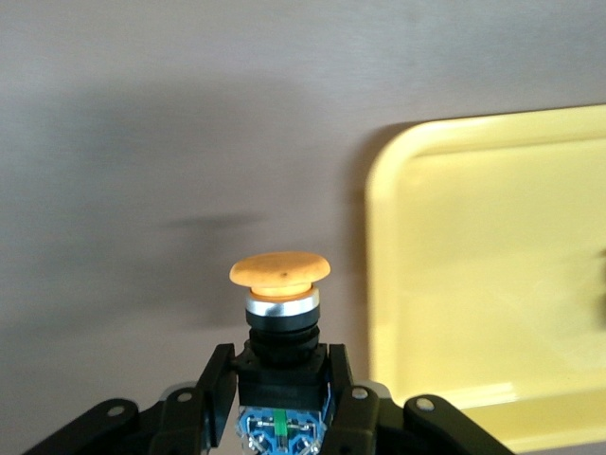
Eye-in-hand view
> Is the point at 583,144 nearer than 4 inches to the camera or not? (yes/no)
No
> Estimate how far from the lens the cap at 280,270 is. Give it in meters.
About 0.131 meters
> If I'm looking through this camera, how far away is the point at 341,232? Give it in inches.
About 9.5 inches
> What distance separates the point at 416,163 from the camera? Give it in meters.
About 0.229 meters
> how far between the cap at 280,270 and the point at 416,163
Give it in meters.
About 0.137 meters
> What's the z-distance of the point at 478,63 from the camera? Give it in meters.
About 0.210 meters
